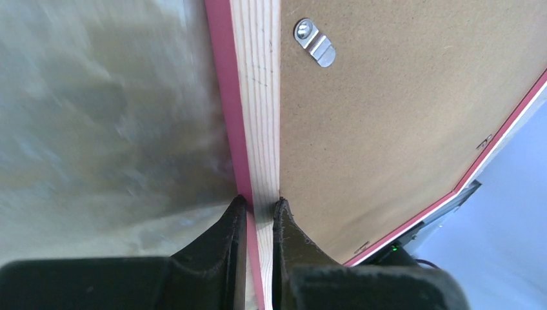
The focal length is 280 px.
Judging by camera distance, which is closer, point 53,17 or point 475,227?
point 53,17

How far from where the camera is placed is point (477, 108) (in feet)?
0.769

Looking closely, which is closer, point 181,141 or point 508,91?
point 181,141

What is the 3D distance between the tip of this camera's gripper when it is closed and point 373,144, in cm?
7.8

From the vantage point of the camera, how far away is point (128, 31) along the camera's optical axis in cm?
7.0

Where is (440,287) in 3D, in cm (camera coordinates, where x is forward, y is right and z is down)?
(3.2, 1.9, 1.5)

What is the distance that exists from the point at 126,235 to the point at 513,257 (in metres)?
0.733

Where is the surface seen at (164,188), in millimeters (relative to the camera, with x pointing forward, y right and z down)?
(116, -48, 13)

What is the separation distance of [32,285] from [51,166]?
0.068 meters

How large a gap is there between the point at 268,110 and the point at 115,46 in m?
0.050

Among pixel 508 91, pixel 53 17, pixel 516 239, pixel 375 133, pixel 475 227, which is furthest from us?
pixel 475 227

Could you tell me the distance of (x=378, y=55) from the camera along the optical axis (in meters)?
0.119

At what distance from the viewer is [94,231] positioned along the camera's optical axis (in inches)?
4.35

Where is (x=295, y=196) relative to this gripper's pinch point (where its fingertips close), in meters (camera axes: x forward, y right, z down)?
(0.014, 0.018, -0.001)

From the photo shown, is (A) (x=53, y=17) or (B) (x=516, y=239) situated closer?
(A) (x=53, y=17)

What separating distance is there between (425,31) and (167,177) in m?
0.131

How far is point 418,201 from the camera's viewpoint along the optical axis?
33.9 cm

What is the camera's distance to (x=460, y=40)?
0.147 metres

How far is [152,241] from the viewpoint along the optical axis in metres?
0.135

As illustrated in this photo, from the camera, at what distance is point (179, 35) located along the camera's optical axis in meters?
0.077

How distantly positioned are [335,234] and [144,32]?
0.222m

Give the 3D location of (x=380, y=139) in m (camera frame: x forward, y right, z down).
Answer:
(0.173, 0.064, -0.011)

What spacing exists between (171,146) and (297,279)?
0.275ft

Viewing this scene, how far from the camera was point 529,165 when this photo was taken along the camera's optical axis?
513 millimetres

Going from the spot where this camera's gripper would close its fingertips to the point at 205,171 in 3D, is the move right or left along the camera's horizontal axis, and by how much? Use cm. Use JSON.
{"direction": "left", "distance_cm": 2.4}

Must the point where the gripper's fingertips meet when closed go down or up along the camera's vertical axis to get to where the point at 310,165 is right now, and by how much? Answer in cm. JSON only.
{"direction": "up", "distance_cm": 2.0}

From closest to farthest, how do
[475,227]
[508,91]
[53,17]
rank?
[53,17] < [508,91] < [475,227]
